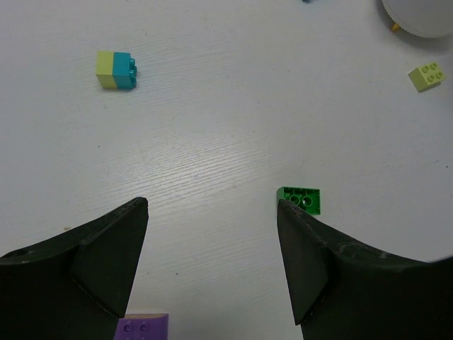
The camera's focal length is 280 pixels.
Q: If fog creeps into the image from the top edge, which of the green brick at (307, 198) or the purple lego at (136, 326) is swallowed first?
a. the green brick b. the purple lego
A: a.
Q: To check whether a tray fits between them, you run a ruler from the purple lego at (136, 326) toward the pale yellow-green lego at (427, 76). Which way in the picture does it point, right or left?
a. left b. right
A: b.
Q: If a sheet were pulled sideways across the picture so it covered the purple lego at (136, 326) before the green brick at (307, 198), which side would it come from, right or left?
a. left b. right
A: a.
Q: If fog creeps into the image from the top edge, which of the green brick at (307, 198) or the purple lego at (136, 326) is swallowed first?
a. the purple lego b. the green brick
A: b.
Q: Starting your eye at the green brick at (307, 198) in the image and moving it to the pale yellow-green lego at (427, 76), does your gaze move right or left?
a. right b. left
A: a.
